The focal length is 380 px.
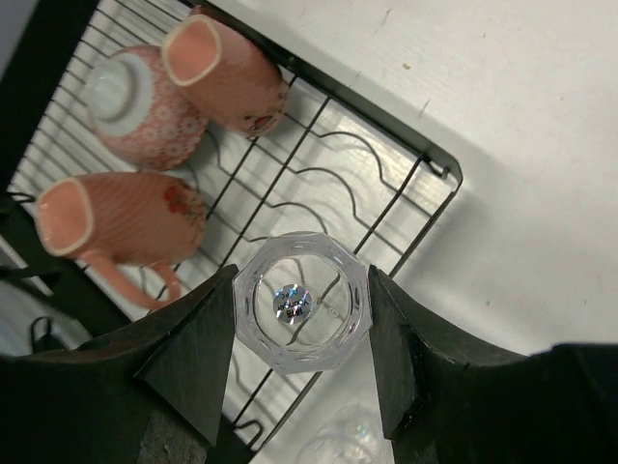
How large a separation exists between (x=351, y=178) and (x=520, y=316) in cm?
17.1

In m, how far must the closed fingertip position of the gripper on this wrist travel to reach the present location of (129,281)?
0.181

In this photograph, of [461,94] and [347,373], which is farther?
[347,373]

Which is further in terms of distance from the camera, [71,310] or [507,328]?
[71,310]

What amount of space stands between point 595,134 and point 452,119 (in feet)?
0.327

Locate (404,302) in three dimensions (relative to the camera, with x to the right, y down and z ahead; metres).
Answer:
(0.024, 0.020, 0.106)

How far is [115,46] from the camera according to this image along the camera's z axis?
400mm

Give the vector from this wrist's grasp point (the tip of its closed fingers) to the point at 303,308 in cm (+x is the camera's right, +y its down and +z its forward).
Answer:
(0.0, 1.3, 0.1)

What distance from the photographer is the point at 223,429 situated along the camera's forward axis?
1.056 ft

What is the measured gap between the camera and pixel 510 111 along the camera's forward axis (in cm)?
28.8

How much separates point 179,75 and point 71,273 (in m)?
0.244

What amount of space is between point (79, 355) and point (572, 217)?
310 mm

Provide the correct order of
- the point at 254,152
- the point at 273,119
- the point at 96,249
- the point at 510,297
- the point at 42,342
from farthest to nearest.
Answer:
1. the point at 42,342
2. the point at 254,152
3. the point at 273,119
4. the point at 510,297
5. the point at 96,249

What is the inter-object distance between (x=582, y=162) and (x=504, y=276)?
0.326 ft

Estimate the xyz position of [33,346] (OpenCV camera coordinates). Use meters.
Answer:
(-0.326, 0.134, 0.430)

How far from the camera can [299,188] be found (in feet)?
1.108

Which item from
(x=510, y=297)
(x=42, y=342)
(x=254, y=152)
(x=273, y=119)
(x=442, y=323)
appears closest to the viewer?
(x=442, y=323)

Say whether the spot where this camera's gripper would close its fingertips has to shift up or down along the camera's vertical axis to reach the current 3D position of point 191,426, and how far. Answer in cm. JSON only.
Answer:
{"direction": "down", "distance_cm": 3.0}

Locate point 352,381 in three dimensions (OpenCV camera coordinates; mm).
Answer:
(31, 128, 321)

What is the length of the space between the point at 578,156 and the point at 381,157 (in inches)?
5.65

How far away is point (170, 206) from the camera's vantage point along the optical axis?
11.87 inches

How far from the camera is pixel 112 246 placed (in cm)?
26.0

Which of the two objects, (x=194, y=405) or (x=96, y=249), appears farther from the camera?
(x=96, y=249)

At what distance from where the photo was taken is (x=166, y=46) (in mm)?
244

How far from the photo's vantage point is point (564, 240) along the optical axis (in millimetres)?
275

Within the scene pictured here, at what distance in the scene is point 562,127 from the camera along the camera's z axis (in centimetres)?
27.7

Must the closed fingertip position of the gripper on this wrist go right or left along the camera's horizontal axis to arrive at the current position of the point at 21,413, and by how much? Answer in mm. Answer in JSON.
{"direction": "left", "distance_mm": 30}
